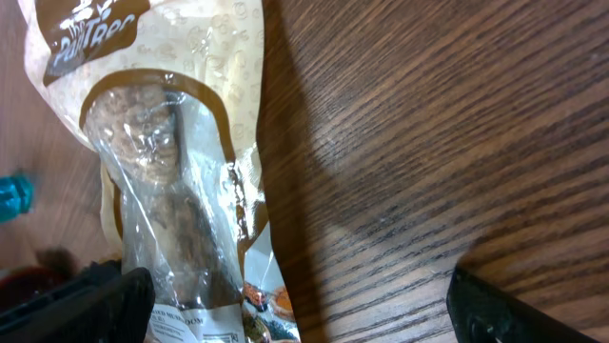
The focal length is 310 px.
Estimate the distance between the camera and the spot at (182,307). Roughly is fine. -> Roughly 124mm
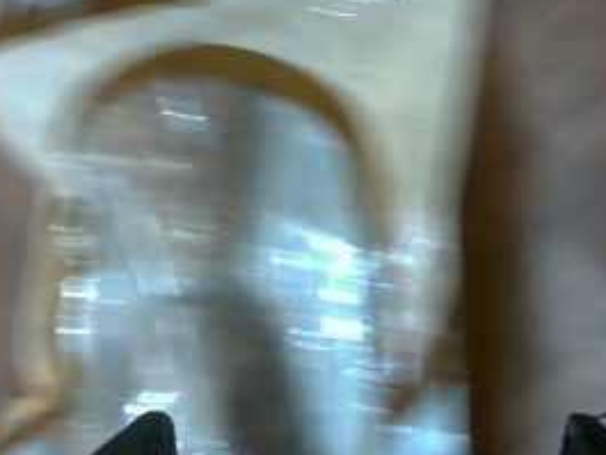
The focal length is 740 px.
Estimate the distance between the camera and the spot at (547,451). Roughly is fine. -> Roughly 132mm
